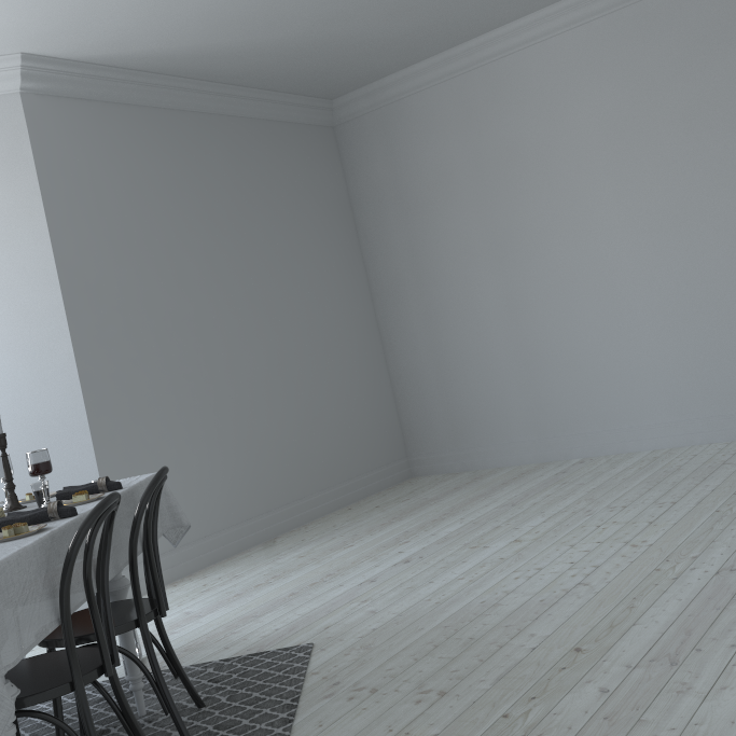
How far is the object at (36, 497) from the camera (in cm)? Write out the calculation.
Endpoints: (20, 500), (55, 500)
True span: about 14.5 cm
Apparent span = 55 - 20 = 35 px
Focal length: about 960 px
Distance = focal length * true span / apparent span = 960 * 14.5 / 35 = 397.7 cm
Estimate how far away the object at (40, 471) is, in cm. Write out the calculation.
Endpoints: (37, 449), (44, 503)
True span: about 19.7 cm
Apparent span = sqrt((44 - 37)^2 + (503 - 449)^2) = 54 px
Distance = focal length * true span / apparent span = 960 * 19.7 / 54 = 350.2 cm
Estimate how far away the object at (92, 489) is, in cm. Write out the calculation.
Endpoints: (55, 496), (120, 481)
True span: about 25.2 cm
Apparent span = sqrt((120 - 55)^2 + (496 - 481)^2) = 67 px
Distance = focal length * true span / apparent span = 960 * 25.2 / 67 = 361.1 cm
